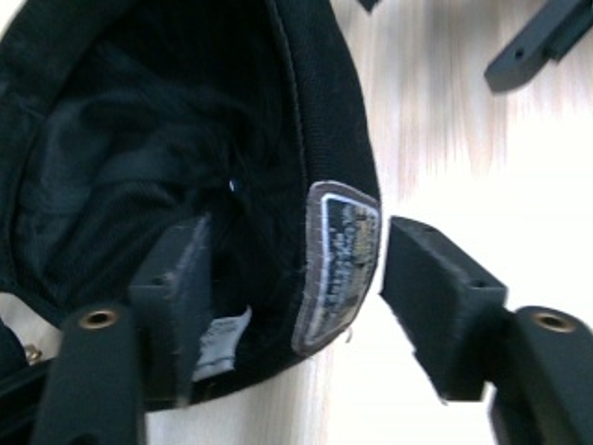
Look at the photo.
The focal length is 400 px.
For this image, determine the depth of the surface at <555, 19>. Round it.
The range from the camera to the surface at <555, 19> is 0.15 m.
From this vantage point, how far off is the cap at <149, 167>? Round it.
Judging by eye, the cap at <149, 167> is 0.19 m from the camera.
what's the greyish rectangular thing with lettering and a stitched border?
a label patch
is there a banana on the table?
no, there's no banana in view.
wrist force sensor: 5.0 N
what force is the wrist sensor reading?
5.0 N
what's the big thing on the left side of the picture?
a black cap
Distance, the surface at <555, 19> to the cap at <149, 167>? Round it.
In the real scene, the surface at <555, 19> and the cap at <149, 167> are separated by 0.17 m, point to point.
